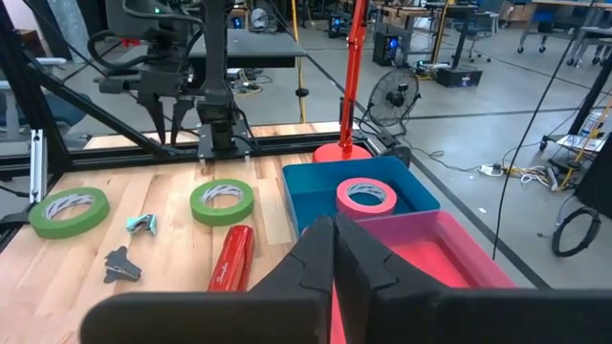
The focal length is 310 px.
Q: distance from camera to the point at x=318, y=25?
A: about 646 centimetres
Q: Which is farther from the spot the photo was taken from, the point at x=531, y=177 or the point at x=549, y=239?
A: the point at x=531, y=177
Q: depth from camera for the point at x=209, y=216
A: about 56 centimetres
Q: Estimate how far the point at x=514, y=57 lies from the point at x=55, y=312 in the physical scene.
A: about 681 centimetres
